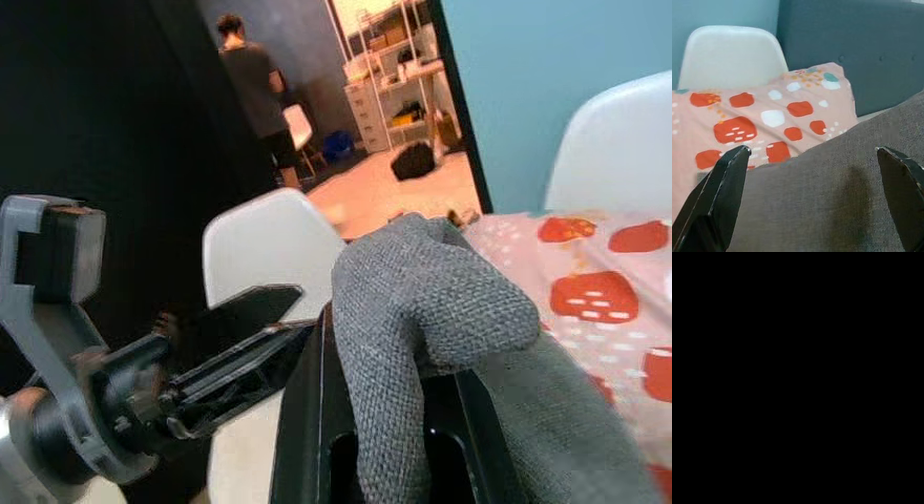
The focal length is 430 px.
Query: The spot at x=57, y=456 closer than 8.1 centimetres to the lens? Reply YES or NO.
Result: NO
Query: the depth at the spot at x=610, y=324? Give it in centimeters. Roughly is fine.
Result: 43 centimetres
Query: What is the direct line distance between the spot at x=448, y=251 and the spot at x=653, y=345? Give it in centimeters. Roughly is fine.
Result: 43 centimetres
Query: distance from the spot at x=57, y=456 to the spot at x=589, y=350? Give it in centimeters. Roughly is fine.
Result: 45 centimetres
